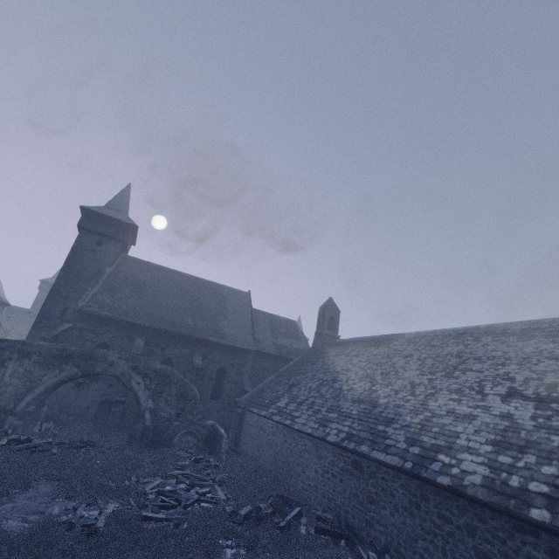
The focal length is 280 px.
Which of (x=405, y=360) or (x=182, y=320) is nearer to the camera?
(x=405, y=360)

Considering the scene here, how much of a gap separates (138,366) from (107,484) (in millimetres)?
6534

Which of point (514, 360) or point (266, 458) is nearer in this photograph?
point (514, 360)

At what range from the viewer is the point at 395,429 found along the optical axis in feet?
33.6

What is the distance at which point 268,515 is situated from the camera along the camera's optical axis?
9234 millimetres

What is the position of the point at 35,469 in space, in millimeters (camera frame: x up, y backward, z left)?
(-7078, -10414, 9096)

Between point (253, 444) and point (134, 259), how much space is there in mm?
18434

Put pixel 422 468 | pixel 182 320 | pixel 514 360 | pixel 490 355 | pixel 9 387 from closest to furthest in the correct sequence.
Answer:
pixel 422 468, pixel 514 360, pixel 490 355, pixel 9 387, pixel 182 320

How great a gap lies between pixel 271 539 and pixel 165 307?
17882 mm

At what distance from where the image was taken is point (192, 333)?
21969 millimetres

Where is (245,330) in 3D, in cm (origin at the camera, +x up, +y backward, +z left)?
(-463, -2531, 305)

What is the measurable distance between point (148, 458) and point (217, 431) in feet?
12.4

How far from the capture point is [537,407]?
26.9 ft

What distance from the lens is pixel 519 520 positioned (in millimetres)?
5973

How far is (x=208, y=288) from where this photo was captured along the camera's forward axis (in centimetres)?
2723

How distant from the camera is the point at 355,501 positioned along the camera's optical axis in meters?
9.78

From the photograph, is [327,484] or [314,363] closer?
[327,484]

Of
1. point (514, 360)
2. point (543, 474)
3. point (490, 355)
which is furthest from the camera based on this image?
point (490, 355)

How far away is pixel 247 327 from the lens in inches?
1011

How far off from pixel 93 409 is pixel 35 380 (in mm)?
5106

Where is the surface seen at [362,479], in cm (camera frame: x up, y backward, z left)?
(-701, -982, -293)

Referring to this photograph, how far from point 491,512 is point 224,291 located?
80.0 feet

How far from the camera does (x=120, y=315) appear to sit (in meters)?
19.8
